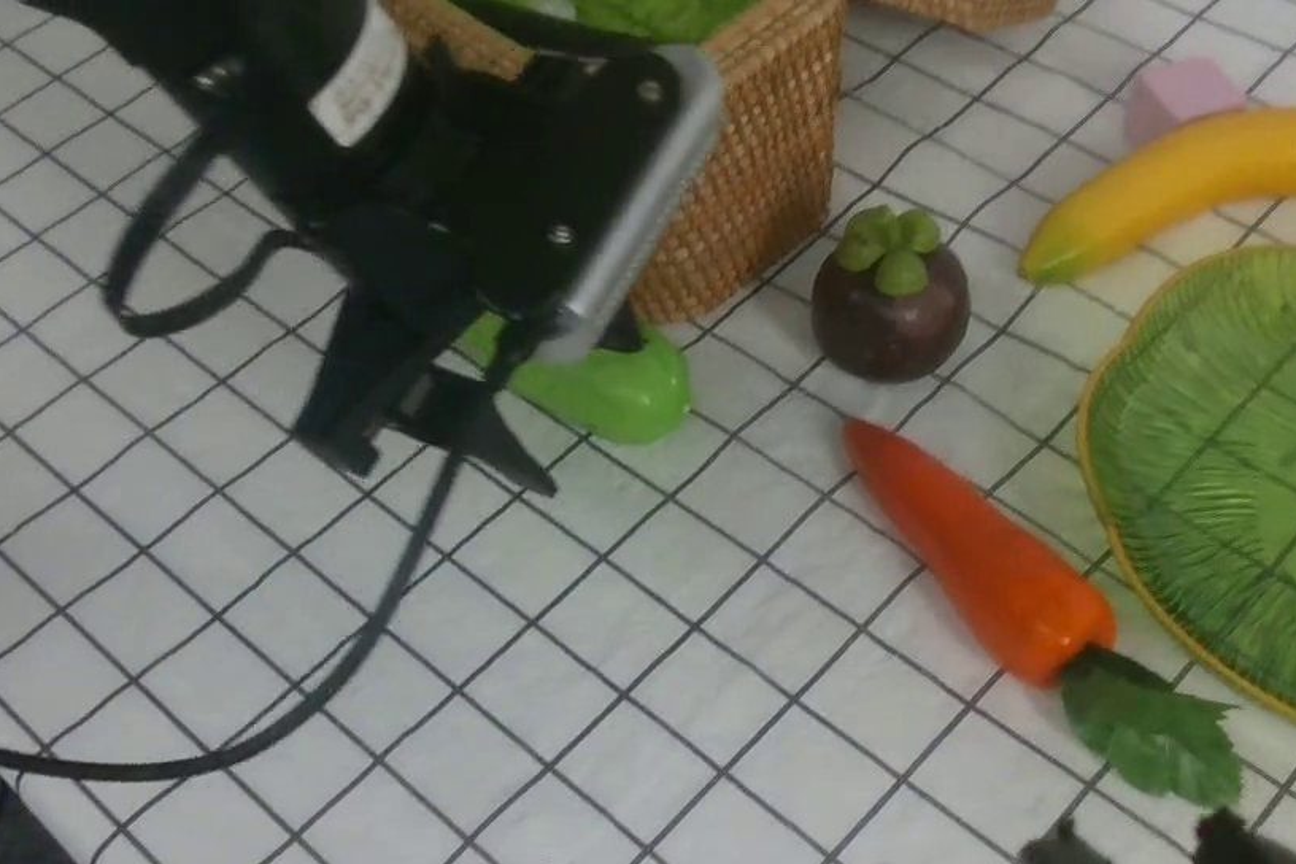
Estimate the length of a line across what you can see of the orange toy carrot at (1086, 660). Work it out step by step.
Actual size ≈ 19.3 cm
Endpoints: (845, 443), (1237, 797)
Size in the image = √((1237 − 845)² + (797 − 443)²) = 528 px
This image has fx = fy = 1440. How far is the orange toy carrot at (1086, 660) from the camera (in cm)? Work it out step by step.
Depth = focal length × actual size / size in the image = 1440 × 19.3 / 528 = 52.6 cm
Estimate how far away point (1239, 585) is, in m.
0.534
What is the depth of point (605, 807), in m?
0.506
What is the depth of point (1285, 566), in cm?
53.8
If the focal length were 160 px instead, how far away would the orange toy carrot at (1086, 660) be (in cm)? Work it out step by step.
Depth = focal length × actual size / size in the image = 160 × 19.3 / 528 = 5.8 cm
